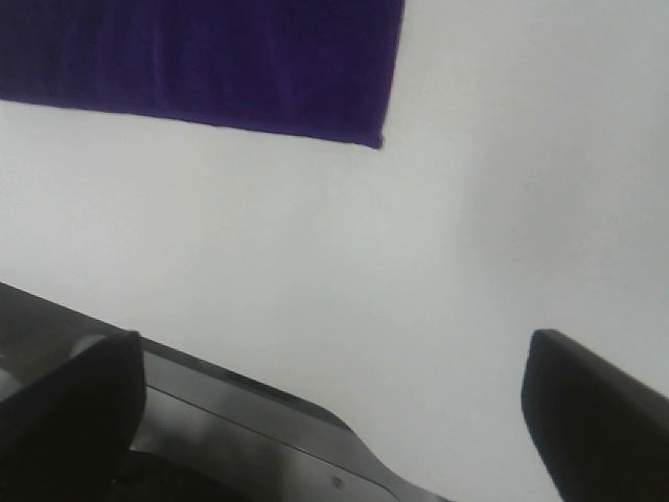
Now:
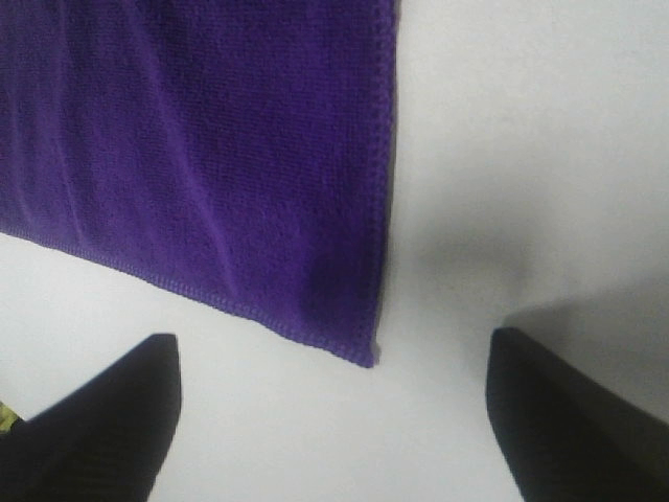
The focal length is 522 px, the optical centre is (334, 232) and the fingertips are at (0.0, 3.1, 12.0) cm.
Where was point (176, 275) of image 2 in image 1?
[242, 114]
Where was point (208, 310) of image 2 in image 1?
[265, 135]
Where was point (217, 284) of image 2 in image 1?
[276, 116]
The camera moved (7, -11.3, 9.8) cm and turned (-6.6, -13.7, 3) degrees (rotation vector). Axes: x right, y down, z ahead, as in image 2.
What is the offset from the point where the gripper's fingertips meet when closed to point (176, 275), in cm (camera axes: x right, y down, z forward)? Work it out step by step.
Match in image 1: (242, 114)
Lens distortion: small
Corrected for the turn = (242, 114) rotated by (6.6, 13.7, -3) degrees = (359, 53)
Disparity in y = 53 − 275 = -222 px
Pixels from centre = 53 − 232 = -179 px
Depth = (focal length × move down − pixels from centre × move ahead) / disparity = (522 × (-11.3) − (-179) × 9.8) / (-222) = (-5898.6 − (-1754.2)) / (-222) = -4144.4 / (-222) = 18.7 cm
Right of the camera = (x − centre x) × depth / focal length = (176 − 334) × 18.7 / 522 = -5.7 cm
Down from the camera = (y − centre y) × depth / focal length = (275 − 232) × 18.7 / 522 = 1.5 cm
Offset = (right, down, depth) − fingertips = (-5.7, 1.5, 18.7) − (0.0, 3.1, 12.0) = (-5.7, -1.6, 6.7) cm
Is that point where the fingertips would close? no
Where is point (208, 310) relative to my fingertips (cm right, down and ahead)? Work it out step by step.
Match in image 1: (265, 135)
Lens distortion: small
Corrected for the turn = (265, 135) rotated by (6.6, 13.7, -3) degrees = (384, 72)
Disparity in y = 72 − 310 = -238 px
Pixels from centre = 72 − 232 = -160 px
Depth = (focal length × move down − pixels from centre × move ahead) / disparity = (522 × (-11.3) − (-160) × 9.8) / (-238) = (-5898.6 − (-1568)) / (-238) = -4330.6 / (-238) = 18.2 cm
Right of the camera = (x − centre x) × depth / focal length = (208 − 334) × 18.2 / 522 = -4.4 cm
Down from the camera = (y − centre y) × depth / focal length = (310 − 232) × 18.2 / 522 = 2.7 cm
Offset = (right, down, depth) − fingertips = (-4.4, 2.7, 18.2) − (0.0, 3.1, 12.0) = (-4.4, -0.4, 6.2) cm
Is that point where the fingertips would close? no
